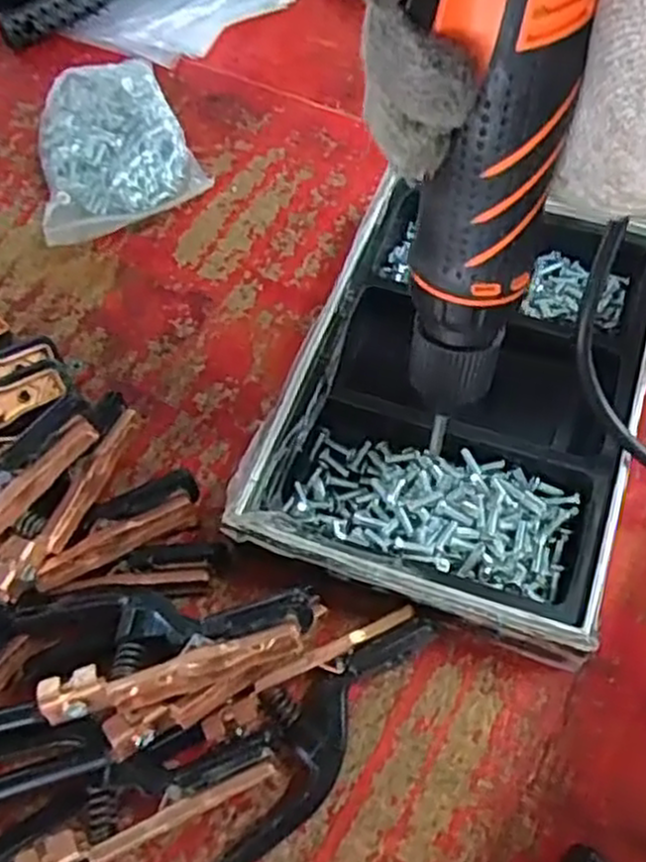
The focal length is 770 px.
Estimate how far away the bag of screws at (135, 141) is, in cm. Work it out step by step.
Opposite edges: (123, 60), (123, 228)
Physical size ≈ 10.1 cm
Size in the image = 228 − 60 = 168 px
Distance from the camera = focal length × physical size / size in the image = 770 × 10.1 / 168 = 46.3 cm
